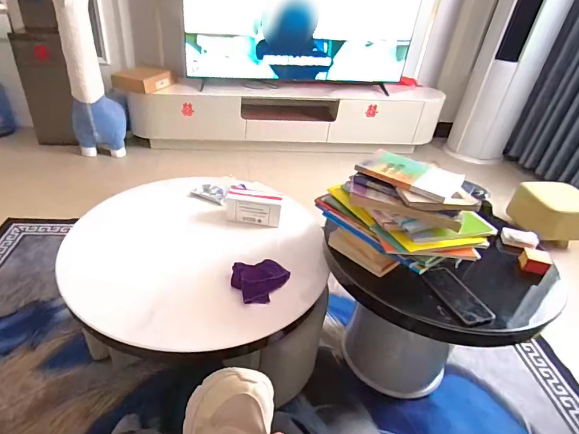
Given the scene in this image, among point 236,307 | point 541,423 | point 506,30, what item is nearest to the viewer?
point 236,307

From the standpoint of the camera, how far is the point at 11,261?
1535 mm

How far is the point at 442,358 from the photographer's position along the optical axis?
48.25 inches

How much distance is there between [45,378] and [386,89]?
8.227ft

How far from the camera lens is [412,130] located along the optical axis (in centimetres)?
267.3

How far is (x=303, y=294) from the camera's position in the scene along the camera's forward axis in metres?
1.117

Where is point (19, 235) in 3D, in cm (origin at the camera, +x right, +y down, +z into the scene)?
(-130.7, 8.7, 166.5)

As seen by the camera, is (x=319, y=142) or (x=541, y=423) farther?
(x=319, y=142)

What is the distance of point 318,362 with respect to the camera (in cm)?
125.8

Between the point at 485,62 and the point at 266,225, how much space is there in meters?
2.056

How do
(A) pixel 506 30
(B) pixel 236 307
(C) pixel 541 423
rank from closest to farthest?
(B) pixel 236 307 → (C) pixel 541 423 → (A) pixel 506 30

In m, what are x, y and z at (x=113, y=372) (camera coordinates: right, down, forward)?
(-0.565, 0.497, 1.128)

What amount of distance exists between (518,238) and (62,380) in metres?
1.407

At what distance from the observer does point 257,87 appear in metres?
2.537

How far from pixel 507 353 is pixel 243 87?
6.783ft

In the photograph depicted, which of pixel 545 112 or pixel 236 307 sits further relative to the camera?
pixel 545 112

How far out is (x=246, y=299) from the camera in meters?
0.926

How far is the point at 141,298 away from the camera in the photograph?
0.896m

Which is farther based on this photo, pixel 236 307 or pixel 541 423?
pixel 541 423

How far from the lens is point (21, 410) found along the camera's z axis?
3.276 ft

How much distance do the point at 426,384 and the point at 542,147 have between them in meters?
1.947

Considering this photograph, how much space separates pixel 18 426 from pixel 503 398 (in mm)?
1515

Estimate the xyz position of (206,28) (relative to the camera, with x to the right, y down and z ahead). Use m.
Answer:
(-0.524, -1.166, 2.303)
